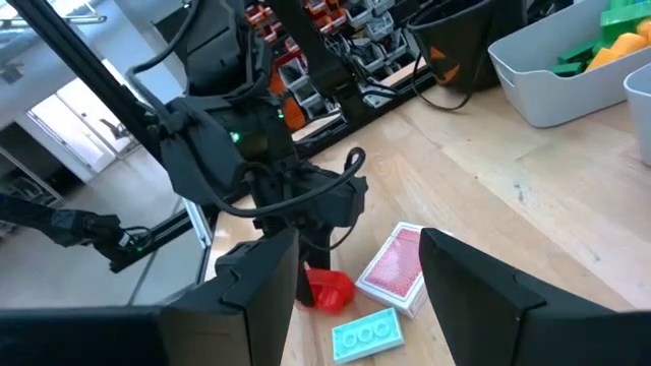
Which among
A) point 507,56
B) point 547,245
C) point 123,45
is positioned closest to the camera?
point 547,245

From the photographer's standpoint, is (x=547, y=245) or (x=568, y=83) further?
(x=568, y=83)

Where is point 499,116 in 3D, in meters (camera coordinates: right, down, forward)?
(0.245, -0.098, 0.462)

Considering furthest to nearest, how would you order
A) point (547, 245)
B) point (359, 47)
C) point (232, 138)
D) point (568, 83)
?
point (359, 47) > point (568, 83) > point (547, 245) > point (232, 138)

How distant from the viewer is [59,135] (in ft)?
14.654

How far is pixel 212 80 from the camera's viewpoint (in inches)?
11.10

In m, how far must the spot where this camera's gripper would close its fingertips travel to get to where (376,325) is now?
0.217

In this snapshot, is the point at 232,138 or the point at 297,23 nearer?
the point at 232,138

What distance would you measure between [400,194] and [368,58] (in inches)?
77.89

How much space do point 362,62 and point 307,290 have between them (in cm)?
210.4

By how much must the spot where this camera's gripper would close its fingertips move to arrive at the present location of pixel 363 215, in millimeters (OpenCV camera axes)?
(39, 22, 338)

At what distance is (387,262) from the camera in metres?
0.337

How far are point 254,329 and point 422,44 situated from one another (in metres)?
0.550

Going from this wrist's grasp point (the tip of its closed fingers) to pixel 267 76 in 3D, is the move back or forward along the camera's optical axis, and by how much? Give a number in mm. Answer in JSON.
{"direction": "forward", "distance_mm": 166}

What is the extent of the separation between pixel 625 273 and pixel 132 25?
5282 millimetres

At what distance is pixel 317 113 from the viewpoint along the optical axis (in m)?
2.358

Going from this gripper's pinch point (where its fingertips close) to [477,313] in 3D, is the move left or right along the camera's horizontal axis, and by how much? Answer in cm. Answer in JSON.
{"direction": "right", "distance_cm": 2.3}

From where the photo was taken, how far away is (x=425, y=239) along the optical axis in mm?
100

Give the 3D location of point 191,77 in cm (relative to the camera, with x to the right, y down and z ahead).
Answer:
(-12.1, -9.6, 29.2)

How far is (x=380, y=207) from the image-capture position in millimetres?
439

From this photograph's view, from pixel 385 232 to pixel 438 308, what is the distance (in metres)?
0.312

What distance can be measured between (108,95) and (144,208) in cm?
346.3

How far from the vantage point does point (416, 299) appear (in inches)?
11.56

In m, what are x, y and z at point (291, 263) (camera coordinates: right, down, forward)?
(-0.010, 0.021, 0.090)

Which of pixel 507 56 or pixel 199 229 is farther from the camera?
pixel 199 229

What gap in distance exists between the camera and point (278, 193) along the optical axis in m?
0.302

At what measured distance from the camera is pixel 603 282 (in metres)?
0.241
